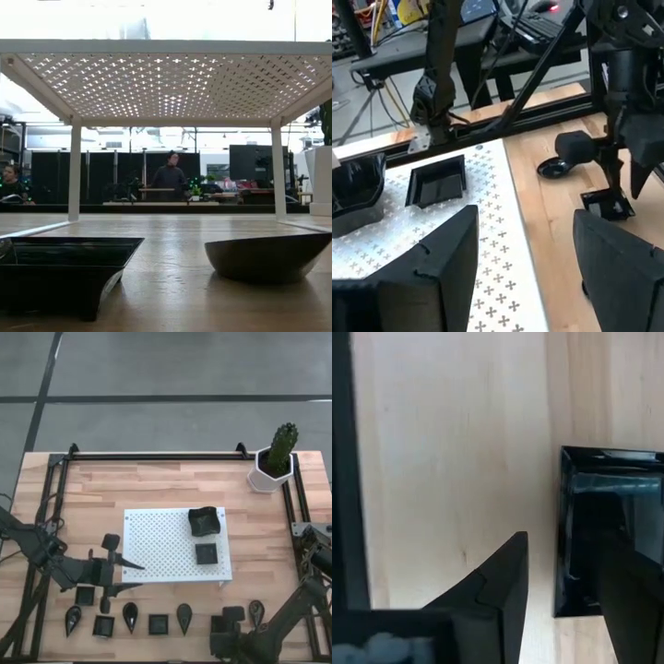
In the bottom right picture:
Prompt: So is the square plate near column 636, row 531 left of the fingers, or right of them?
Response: right

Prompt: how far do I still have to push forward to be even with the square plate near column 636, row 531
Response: approx. 0.6 centimeters

